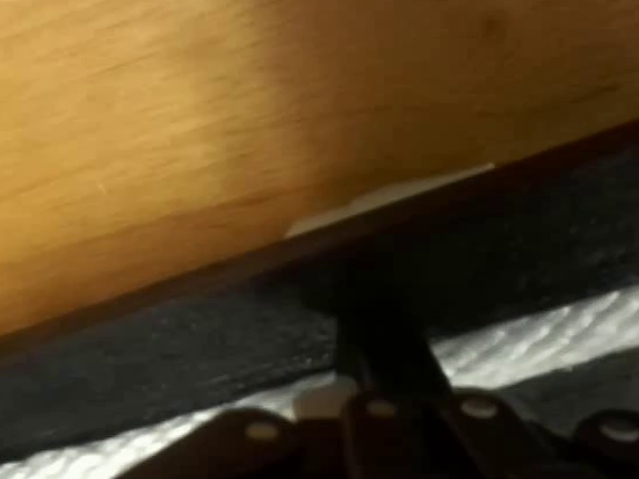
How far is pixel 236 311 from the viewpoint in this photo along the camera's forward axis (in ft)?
0.57

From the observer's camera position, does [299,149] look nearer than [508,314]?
No

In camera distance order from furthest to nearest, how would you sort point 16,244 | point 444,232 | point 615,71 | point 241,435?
point 16,244, point 615,71, point 444,232, point 241,435

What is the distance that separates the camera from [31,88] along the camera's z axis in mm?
214

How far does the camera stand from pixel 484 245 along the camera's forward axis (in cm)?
16.7

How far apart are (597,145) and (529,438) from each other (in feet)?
0.22

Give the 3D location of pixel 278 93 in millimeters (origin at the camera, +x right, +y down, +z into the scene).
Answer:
(-10, -36, 213)

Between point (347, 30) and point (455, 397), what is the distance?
0.10 meters

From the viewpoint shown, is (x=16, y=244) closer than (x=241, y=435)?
No

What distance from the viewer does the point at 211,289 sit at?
174 mm

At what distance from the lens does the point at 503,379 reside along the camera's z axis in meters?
0.18

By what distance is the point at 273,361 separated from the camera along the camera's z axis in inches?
7.00

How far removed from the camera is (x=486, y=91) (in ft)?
0.69

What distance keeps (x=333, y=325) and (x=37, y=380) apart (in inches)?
2.63

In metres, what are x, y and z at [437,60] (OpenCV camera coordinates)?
(0.027, -0.042, 0.209)

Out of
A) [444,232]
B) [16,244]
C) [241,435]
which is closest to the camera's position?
[241,435]

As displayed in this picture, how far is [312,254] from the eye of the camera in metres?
0.17

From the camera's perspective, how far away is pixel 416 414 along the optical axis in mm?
131

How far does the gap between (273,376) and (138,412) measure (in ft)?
0.10

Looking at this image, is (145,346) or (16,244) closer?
(145,346)

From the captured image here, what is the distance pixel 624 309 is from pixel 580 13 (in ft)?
0.24

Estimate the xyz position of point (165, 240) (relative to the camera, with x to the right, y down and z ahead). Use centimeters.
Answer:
(-4.2, 0.0, 22.9)

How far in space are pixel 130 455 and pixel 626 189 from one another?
116 mm
